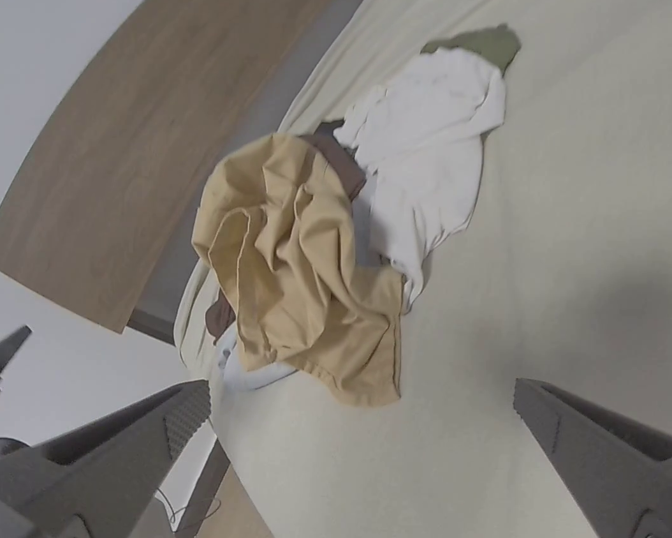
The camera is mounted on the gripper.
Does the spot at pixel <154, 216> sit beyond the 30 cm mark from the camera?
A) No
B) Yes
B)

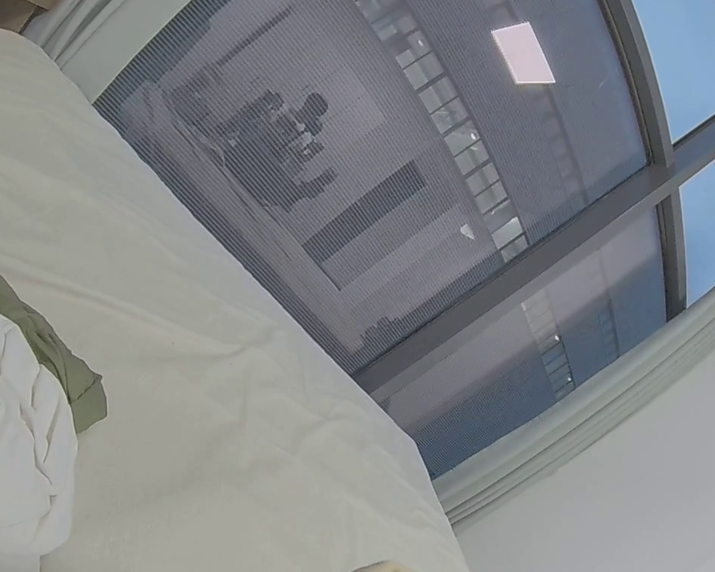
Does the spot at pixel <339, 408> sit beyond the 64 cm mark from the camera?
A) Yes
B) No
A)

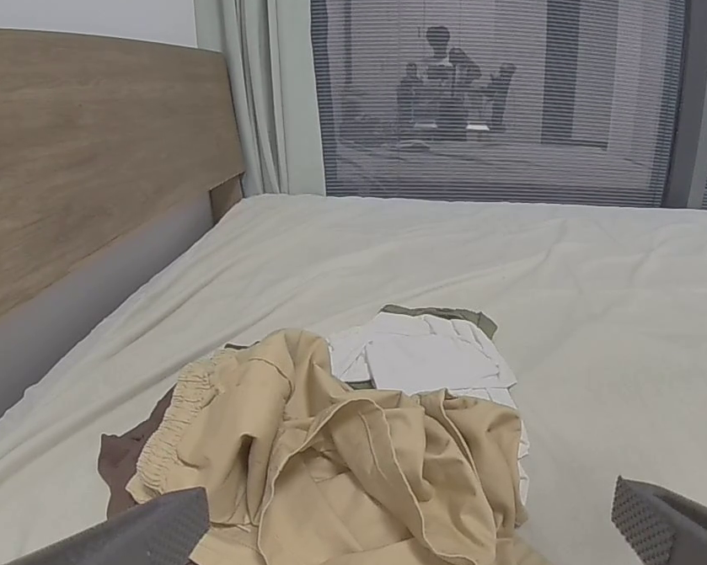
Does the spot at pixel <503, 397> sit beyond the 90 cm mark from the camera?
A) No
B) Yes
A)

